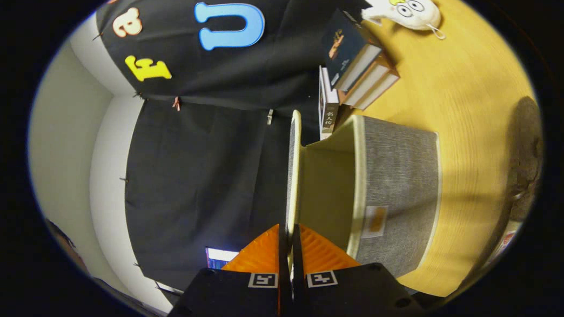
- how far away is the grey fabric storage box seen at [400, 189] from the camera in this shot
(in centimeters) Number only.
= 16.3
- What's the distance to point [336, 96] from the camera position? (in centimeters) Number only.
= 40.7
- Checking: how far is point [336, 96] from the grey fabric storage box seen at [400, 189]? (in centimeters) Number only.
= 32.7
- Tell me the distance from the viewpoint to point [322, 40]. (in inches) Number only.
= 17.3
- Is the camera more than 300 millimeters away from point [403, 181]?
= No.
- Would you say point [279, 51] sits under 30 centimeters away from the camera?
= No.
